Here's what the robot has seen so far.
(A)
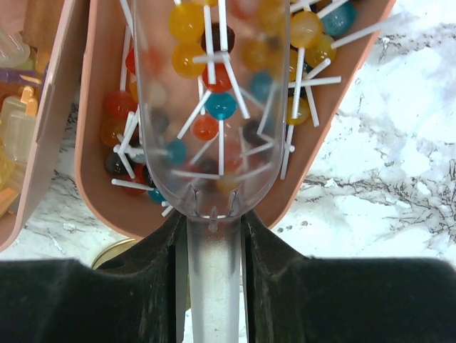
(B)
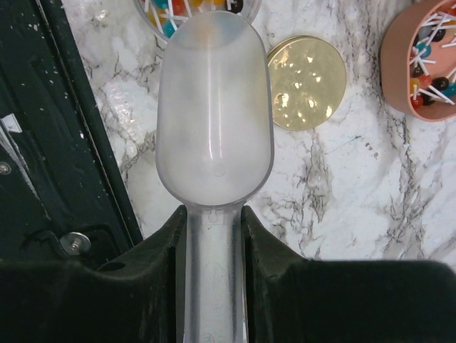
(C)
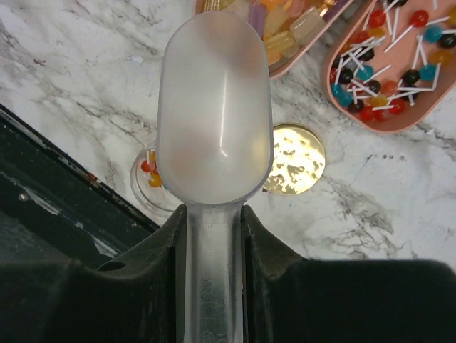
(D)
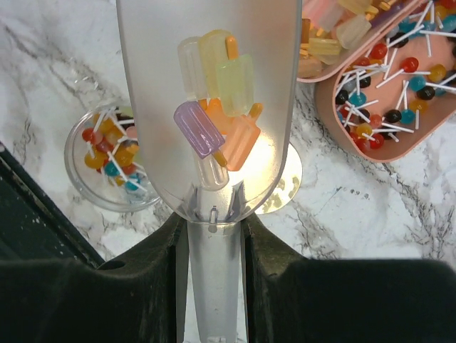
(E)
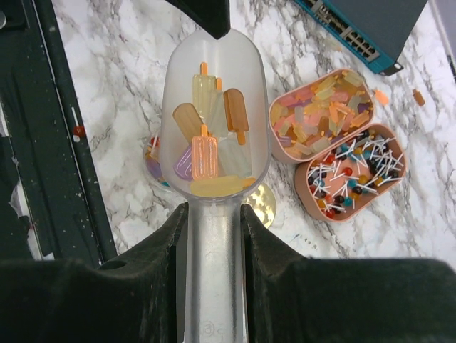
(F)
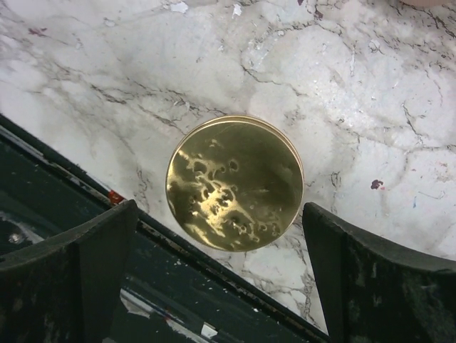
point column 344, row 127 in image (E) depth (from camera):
441 millimetres.
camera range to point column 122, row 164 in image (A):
139 millimetres.
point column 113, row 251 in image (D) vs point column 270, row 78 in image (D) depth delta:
184 millimetres.
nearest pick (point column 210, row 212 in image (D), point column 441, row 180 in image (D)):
Point column 210, row 212 in image (D).
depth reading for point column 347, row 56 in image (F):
202 millimetres.
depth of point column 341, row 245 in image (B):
367 millimetres.
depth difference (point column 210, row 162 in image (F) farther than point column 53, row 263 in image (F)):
83 millimetres.
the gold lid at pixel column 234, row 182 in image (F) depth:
164 millimetres.
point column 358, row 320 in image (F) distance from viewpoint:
85 millimetres.
